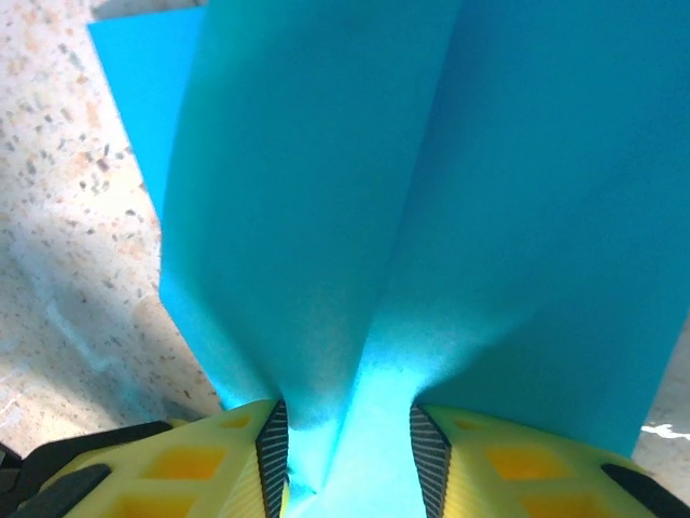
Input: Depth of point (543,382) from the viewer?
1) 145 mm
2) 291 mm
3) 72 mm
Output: 3)
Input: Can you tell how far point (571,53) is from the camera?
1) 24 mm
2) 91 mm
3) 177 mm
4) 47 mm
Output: 4)
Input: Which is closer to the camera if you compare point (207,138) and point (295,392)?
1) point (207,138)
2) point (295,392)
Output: 1)
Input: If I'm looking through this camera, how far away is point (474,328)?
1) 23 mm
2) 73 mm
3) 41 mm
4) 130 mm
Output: 2)
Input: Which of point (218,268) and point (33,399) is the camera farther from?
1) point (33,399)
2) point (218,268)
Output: 1)
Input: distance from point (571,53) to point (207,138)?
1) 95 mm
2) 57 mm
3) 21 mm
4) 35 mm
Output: 2)
